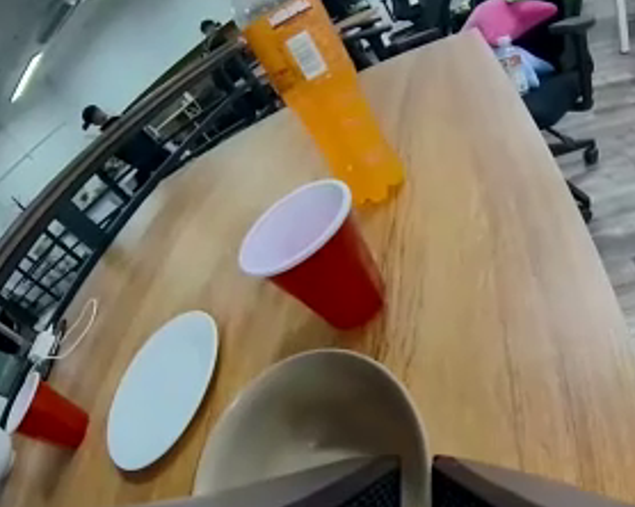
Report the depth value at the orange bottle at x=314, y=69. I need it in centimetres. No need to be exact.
25 cm

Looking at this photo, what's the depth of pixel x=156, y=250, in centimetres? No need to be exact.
63 cm

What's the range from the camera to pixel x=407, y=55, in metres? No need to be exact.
0.68 m

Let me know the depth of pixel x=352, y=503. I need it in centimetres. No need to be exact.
8 cm

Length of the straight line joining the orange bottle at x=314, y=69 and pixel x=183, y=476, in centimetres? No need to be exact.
31 cm

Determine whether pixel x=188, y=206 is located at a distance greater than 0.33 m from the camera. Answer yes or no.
Yes

